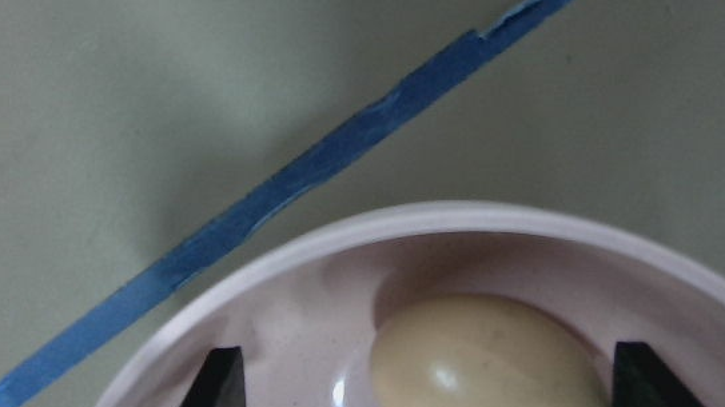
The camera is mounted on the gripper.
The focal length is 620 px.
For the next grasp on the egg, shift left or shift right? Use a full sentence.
For alignment with the egg, the direction of travel is right.
